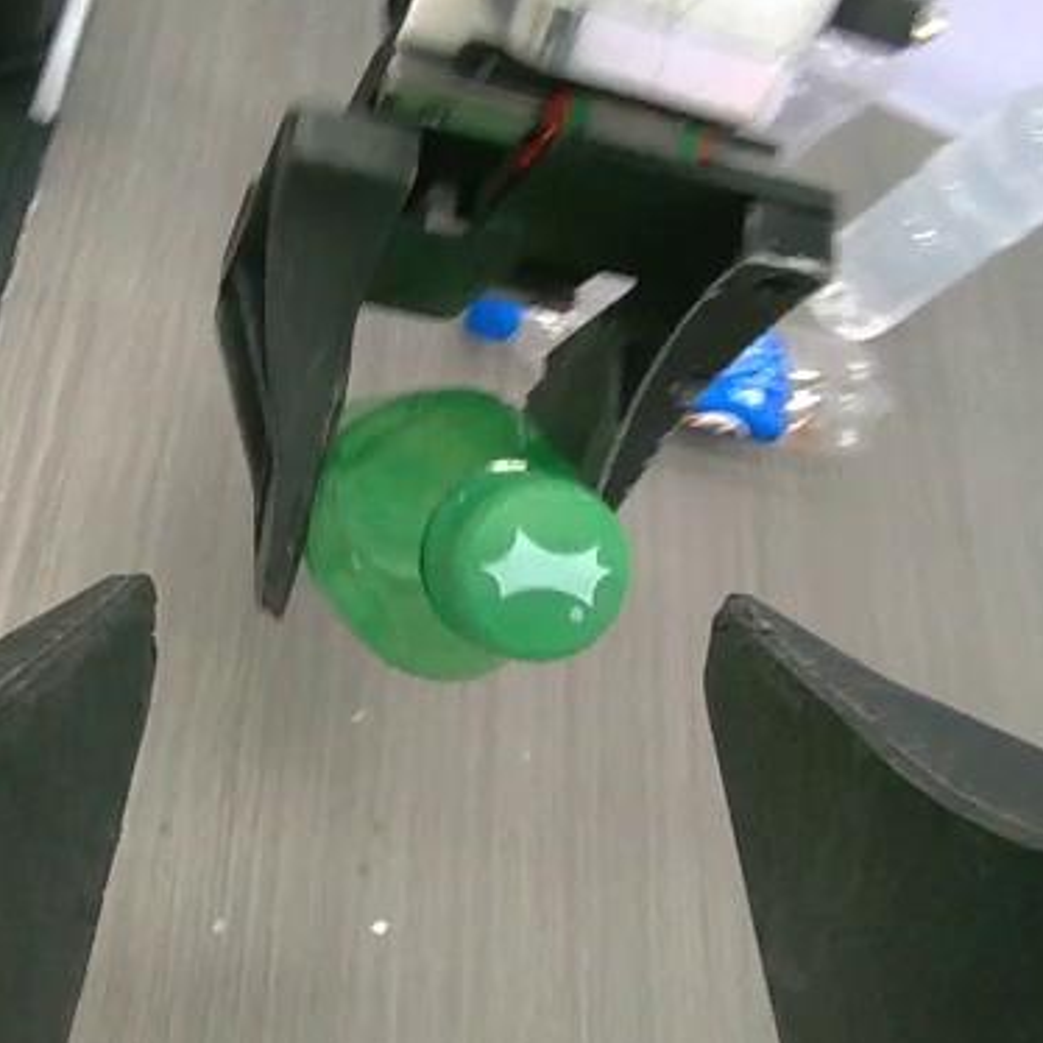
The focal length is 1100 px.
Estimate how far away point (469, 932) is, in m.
0.428
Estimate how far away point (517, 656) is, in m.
0.173
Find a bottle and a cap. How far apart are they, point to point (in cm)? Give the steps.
Bottle: at (461, 547), depth ≈ 16.9 cm
Cap: at (525, 550), depth ≈ 16.8 cm
Difference across the image ≈ 1.0 cm
Depth difference = 16.9 - 16.8 = 0.1 cm
Total distance = √(difference across the image² + depth difference²) = √(1.0² + 0.1²) = 1.0 cm
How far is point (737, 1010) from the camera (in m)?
0.464
